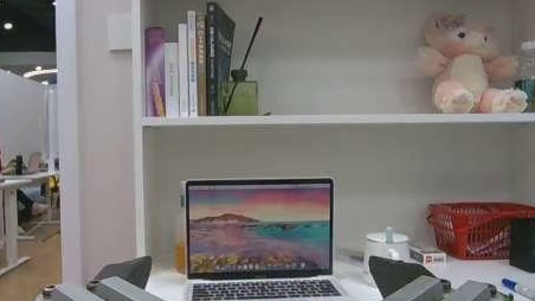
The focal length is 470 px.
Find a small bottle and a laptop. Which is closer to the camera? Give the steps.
Small bottle: at (528, 74), depth ≈ 113.1 cm
Laptop: at (257, 234), depth ≈ 95.0 cm
Comparison: 95.0 < 113.1
Answer: laptop
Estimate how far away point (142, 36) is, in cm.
101.2
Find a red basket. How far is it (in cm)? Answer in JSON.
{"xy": [470, 229], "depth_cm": 109.4}
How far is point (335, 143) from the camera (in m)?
1.260
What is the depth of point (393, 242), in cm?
90.7
